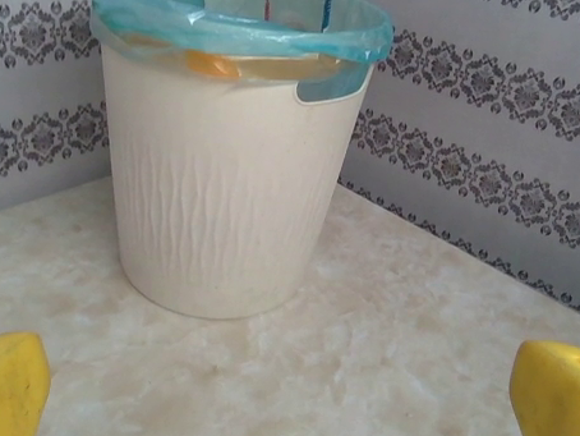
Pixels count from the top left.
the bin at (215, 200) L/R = Left.
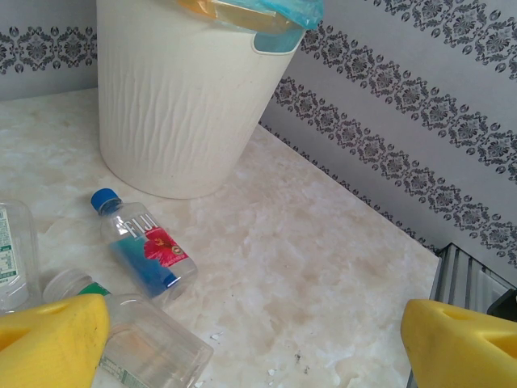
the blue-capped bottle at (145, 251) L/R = Left.
